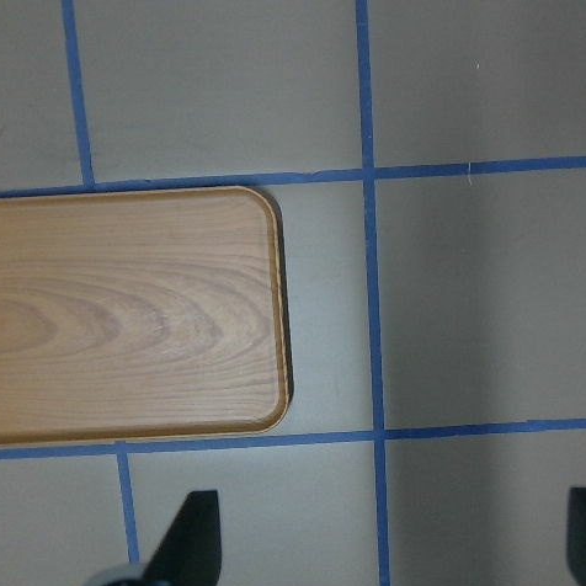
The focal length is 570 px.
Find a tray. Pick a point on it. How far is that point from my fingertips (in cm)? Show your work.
Where the fingertips would meet: pixel (389, 501), depth ≈ 16.0 cm
Tray: pixel (115, 313), depth ≈ 51.3 cm
Forward = object depth - fingertip depth = 51.3 - 16.0 = 35.3 cm
Right of the fingertips ≈ -22.1 cm
Down from the fingertips ≈ -4.1 cm
Distance = √(forward² + right² + down²) = √(35.3² + (-22.1)² + (-4.1)²) = 41.8 cm
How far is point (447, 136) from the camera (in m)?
0.491
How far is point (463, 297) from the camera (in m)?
0.514
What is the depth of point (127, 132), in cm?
48.9
